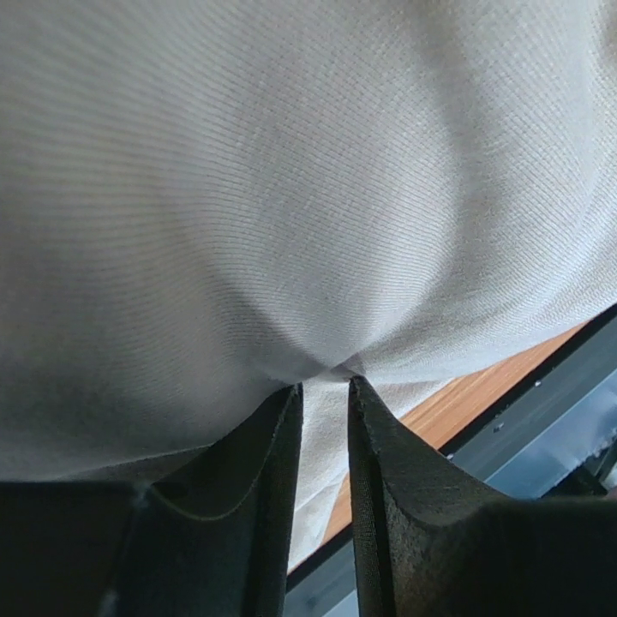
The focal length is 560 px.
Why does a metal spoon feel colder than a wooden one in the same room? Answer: Metal conducts heat away from your skin faster than wood does, so it feels colder even at the same temperature.
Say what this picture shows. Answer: It shows a close-up of light-coloured fabric with the tips of a dark gripper at a fold in it, above a wood-like surface.
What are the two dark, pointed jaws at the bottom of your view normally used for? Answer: They are normally used for gripping and holding things.
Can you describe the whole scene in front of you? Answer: Pale, finely knitted fabric fills most of my view, falling in soft folds. Two dark gripper fingers reach up from the bottom, with their tips at a crease in the cloth. Toward the lower right there's a strip of orange-brown, wood-like surface, with a grey, metallic-looking edge beyond it.
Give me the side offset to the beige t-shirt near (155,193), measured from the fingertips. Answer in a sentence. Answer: The lateral shift required before the jaws line up with the beige t-shirt near (155,193) is 27 millimetres left.
